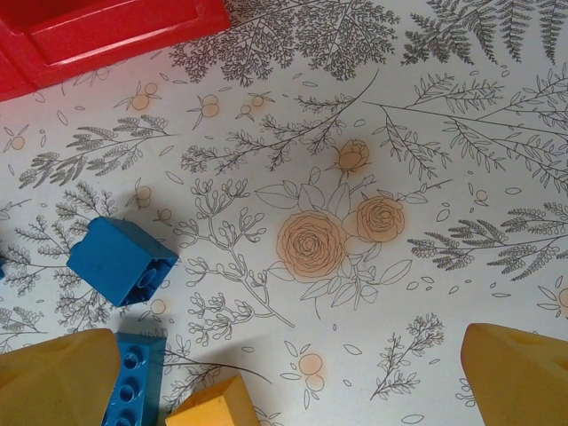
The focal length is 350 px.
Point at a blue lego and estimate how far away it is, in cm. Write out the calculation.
Pixel: (119, 259)
Opposite edges: (86, 236), (156, 288)
Size in the image = √((156 − 86)² + (288 − 236)²) = 87 px
Actual size ≈ 4.6 cm
Distance = focal length × actual size ÷ size in the image = 350 × 4.6 ÷ 87 = 18.5 cm
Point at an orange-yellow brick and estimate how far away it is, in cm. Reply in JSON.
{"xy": [224, 404], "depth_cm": 16.2}
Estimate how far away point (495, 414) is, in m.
0.081
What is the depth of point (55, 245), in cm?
21.7
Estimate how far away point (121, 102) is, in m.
0.225
